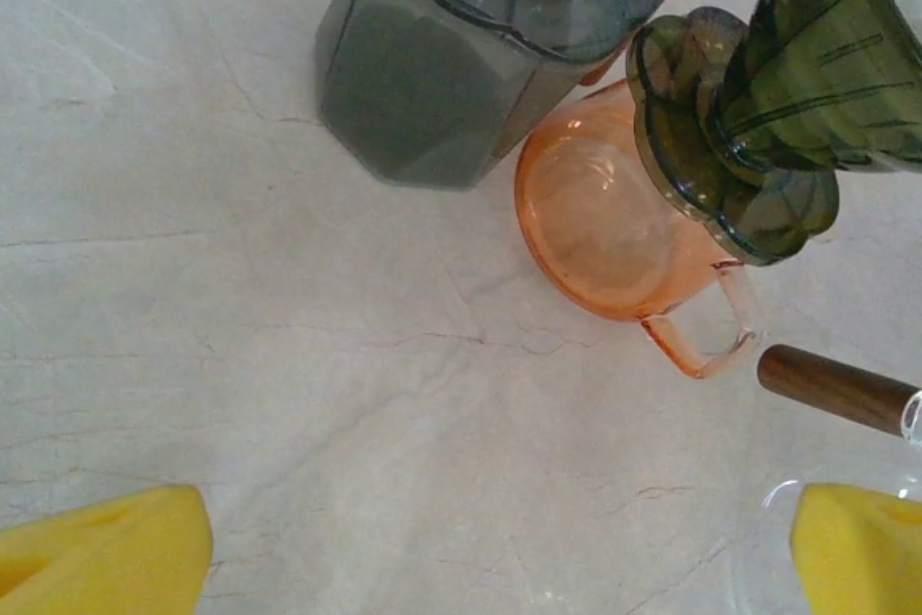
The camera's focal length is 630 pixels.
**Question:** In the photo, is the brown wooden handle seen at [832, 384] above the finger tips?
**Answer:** Yes.

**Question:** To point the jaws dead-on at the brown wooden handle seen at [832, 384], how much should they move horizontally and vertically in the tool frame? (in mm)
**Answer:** Move the gripper 134 mm to the right and 74 mm down.

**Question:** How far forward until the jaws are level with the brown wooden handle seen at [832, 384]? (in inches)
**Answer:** I'd say 5.4 in.

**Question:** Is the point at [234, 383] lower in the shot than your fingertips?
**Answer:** No.

